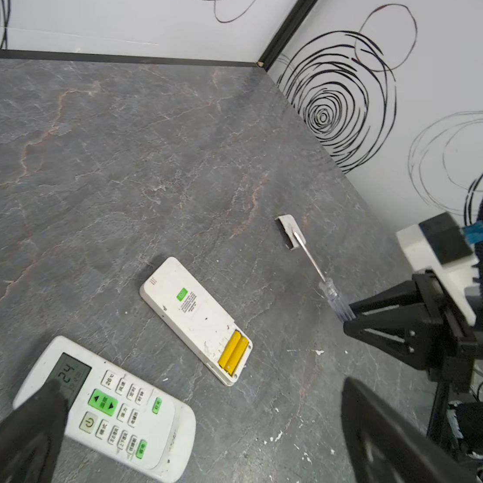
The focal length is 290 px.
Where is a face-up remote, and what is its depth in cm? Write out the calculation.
Position in the image: (131, 422)
Opposite edges: (32, 369), (190, 453)
Apparent size = √((190 − 32)² + (453 − 369)²) = 179 px
Physical size ≈ 14.6 cm
Distance = focal length × physical size / apparent size = 290 × 14.6 / 179 = 23.7 cm
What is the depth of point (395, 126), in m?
0.658
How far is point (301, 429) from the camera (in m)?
0.333
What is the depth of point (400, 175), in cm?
67.8
